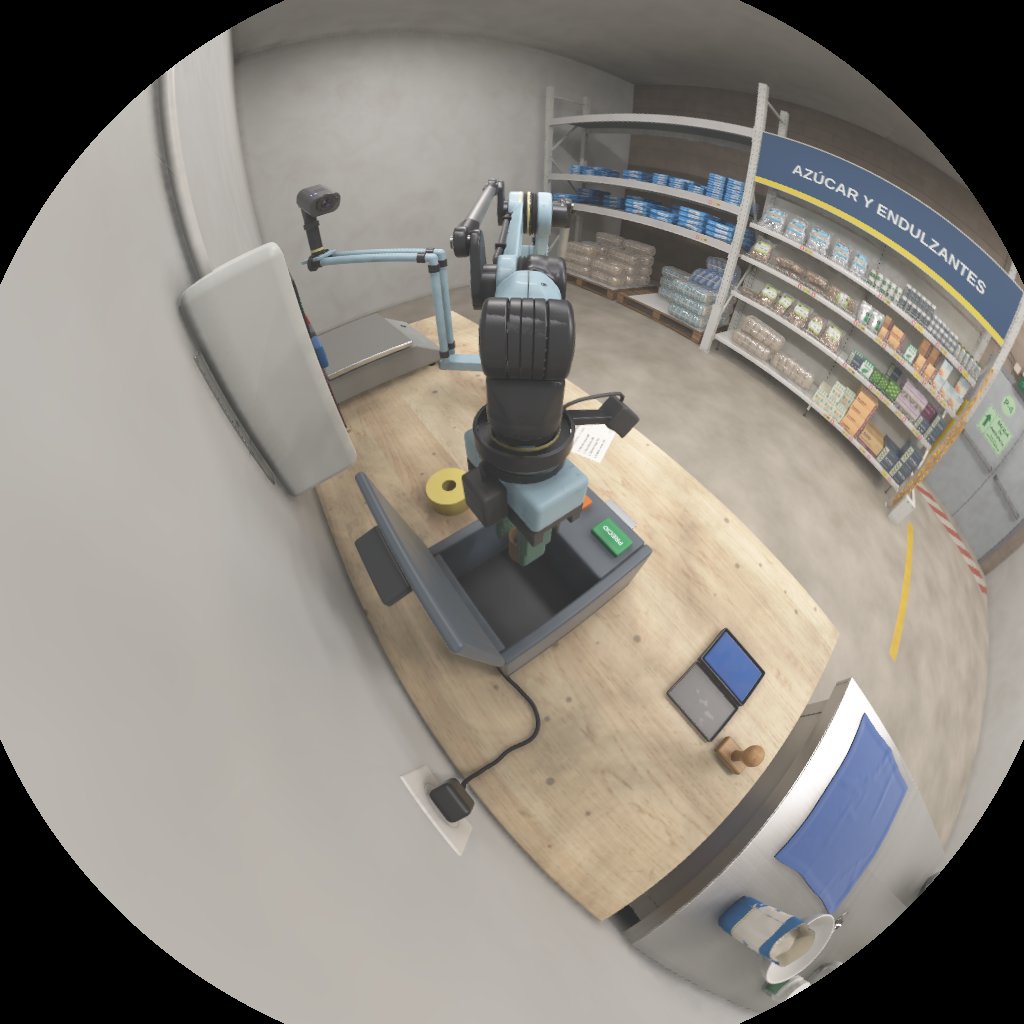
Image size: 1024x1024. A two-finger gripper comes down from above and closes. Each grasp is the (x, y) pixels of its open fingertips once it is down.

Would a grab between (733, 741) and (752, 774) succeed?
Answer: Yes

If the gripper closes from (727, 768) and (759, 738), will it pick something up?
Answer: Yes

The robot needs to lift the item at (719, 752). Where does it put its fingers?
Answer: [[730, 775], [758, 736]]

